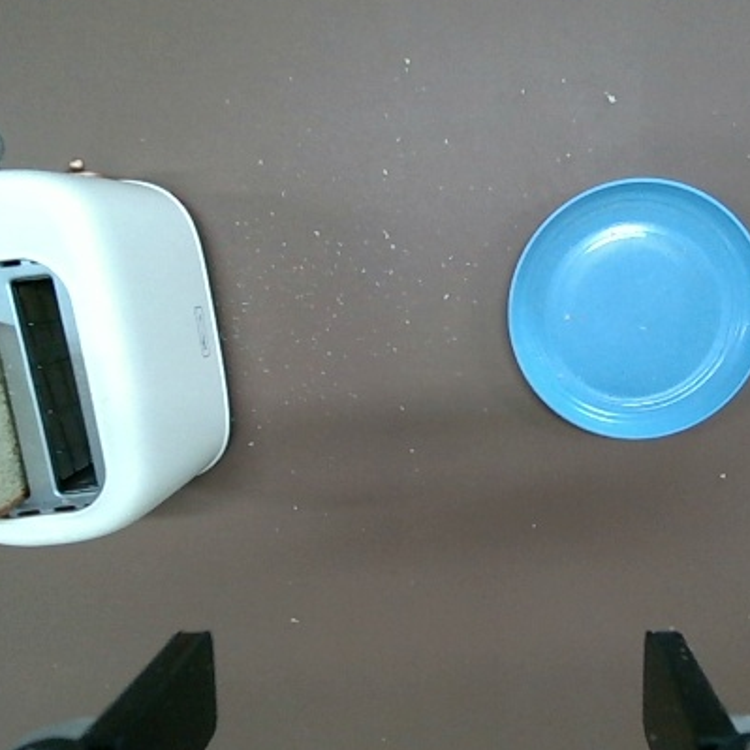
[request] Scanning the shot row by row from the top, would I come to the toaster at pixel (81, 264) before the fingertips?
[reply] yes
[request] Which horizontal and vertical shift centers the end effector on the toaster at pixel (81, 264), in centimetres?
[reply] left 21 centimetres, up 10 centimetres
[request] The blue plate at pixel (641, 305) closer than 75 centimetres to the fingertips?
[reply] yes
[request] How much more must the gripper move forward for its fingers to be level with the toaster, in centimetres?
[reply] 25 centimetres
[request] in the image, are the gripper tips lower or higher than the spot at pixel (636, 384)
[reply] lower
